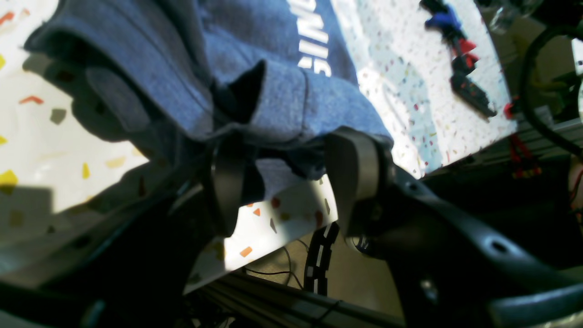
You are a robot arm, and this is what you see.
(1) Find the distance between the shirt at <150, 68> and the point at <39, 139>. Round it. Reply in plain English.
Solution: The shirt at <150, 68> and the point at <39, 139> are 0.08 m apart.
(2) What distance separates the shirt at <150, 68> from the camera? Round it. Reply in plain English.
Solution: The camera sees the shirt at <150, 68> at a depth of 0.11 m.
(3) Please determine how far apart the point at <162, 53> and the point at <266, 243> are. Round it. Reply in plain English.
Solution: The vector from the point at <162, 53> to the point at <266, 243> has a length of 0.14 m.
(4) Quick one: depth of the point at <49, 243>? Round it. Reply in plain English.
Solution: The z-distance from the camera to the point at <49, 243> is 0.13 m.
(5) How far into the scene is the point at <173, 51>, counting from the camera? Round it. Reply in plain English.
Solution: Seen from the camera, the point at <173, 51> lies at a depth of 0.12 m.
